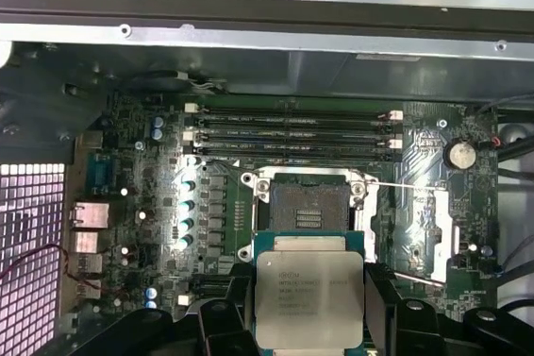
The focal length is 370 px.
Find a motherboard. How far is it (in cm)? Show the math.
Position in the image: (194, 174)
Edges: (75, 204), (496, 212)
Span in pixels = √((496 − 75)² + (212 − 204)²) = 421 px
Physical span ≈ 30.5 cm
Depth = focal length × physical span / span in pixels = 370 × 30.5 / 421 = 26.8 cm
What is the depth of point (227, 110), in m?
0.283
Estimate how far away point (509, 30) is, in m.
0.137
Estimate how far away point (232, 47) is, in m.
0.136
